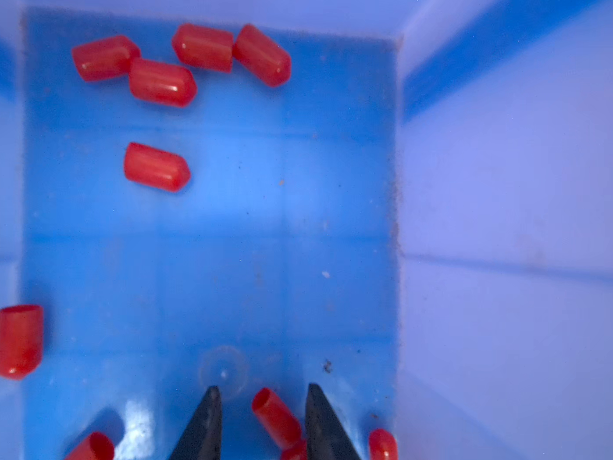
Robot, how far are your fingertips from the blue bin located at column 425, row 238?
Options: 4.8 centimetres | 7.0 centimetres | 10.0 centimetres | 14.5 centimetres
7.0 centimetres
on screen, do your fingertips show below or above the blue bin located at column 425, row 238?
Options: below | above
below
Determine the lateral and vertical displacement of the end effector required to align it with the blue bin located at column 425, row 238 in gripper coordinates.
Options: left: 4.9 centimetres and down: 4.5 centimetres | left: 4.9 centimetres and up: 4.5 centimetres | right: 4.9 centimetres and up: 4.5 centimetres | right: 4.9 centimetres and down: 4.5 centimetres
right: 4.9 centimetres and up: 4.5 centimetres
